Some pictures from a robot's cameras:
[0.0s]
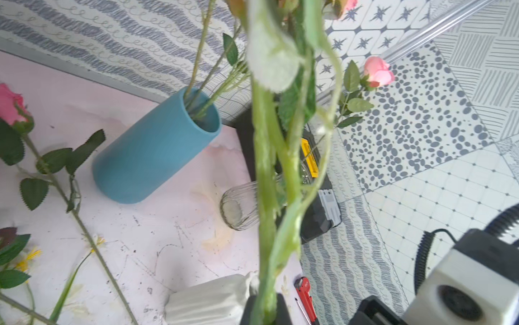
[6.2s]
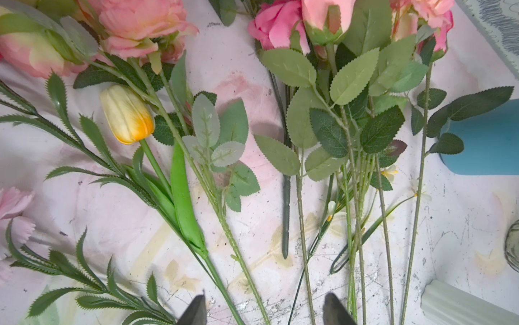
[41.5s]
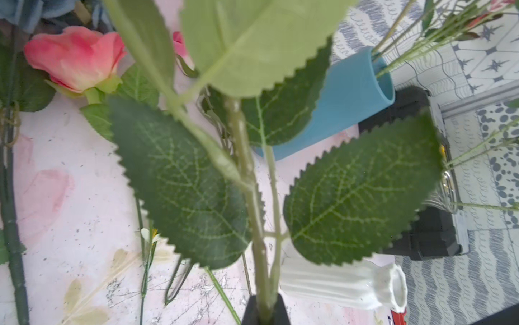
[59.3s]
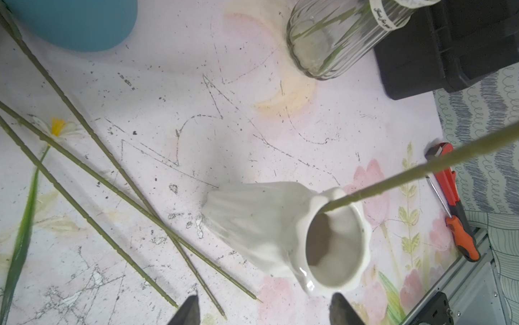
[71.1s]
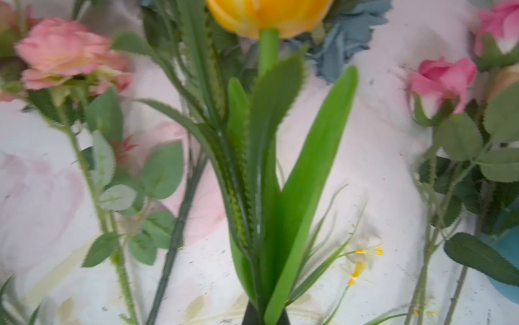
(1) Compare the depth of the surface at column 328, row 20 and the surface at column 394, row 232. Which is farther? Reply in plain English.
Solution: The surface at column 394, row 232.
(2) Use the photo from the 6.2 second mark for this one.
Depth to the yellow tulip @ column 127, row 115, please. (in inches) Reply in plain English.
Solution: It's about 7.5 in away.
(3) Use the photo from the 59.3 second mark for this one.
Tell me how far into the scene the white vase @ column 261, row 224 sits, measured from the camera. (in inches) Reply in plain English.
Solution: Roughly 5.4 in from the viewpoint.
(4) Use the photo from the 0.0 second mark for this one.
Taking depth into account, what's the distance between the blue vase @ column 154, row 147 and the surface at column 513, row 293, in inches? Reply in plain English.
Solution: 13.5 in
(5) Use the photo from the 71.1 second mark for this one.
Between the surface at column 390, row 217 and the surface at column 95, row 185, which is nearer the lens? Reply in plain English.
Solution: The surface at column 95, row 185, by the look of it.
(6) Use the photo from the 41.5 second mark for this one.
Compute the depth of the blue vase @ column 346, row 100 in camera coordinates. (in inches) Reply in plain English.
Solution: That's 11.6 in.
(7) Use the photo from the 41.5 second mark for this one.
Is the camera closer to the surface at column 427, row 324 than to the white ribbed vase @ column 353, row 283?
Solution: Nope.
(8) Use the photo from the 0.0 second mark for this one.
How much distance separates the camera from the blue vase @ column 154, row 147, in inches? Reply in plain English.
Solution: Approximately 12.8 in.
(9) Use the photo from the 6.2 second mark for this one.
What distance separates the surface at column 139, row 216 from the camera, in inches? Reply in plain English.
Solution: The camera is 8.7 in from the surface at column 139, row 216.
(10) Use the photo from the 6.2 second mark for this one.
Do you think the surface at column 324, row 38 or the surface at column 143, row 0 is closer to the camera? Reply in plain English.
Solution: It's the surface at column 143, row 0.
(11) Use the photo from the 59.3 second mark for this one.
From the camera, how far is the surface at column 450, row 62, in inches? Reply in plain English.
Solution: Around 12.2 in.
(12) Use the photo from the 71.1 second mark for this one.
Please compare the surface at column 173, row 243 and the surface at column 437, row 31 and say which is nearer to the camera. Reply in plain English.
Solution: The surface at column 173, row 243 is nearer the lens.
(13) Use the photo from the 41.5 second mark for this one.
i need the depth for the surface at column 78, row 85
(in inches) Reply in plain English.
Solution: The camera is 9.3 in from the surface at column 78, row 85.
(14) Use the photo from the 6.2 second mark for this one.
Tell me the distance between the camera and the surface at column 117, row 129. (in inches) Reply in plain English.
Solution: 7.5 in.
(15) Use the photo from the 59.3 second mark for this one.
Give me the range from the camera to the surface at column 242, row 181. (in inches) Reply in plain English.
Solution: I'd estimate 11.4 in.
